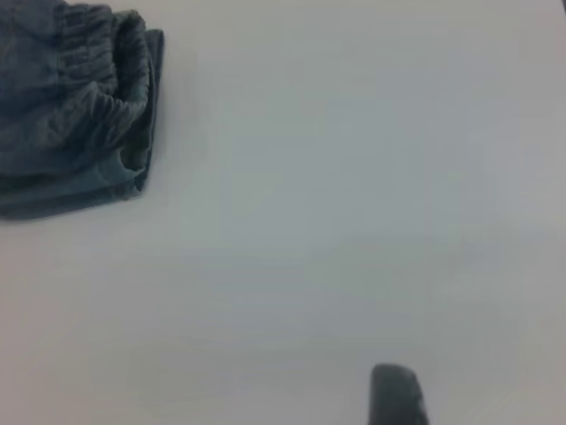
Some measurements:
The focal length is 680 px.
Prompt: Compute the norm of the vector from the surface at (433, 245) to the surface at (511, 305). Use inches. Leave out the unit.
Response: 2.4

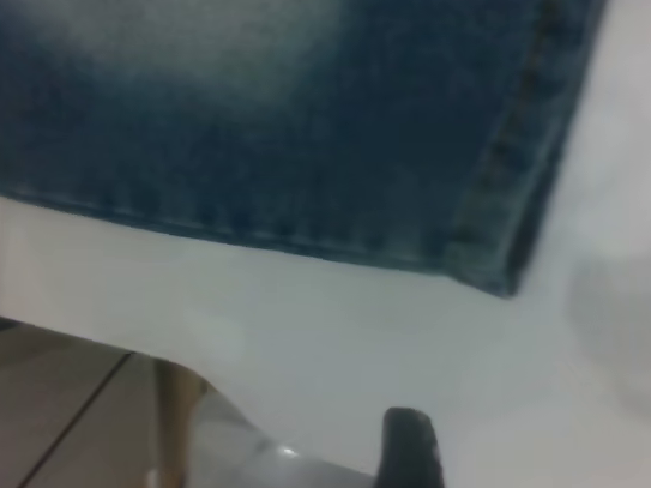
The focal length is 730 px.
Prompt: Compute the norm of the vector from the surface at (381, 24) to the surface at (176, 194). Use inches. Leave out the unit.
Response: 4.4

